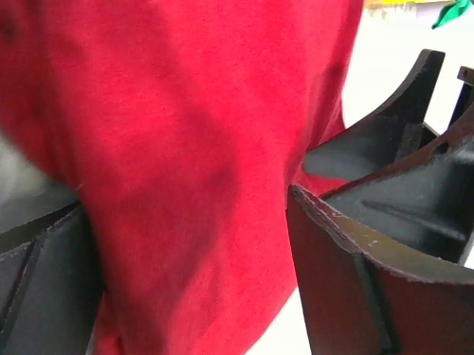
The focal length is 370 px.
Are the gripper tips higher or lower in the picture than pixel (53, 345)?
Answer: Higher
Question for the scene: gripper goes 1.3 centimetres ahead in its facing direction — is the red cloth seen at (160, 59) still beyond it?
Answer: Yes
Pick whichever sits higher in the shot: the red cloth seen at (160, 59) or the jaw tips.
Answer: The red cloth seen at (160, 59)
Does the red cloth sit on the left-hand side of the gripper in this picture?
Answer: Yes
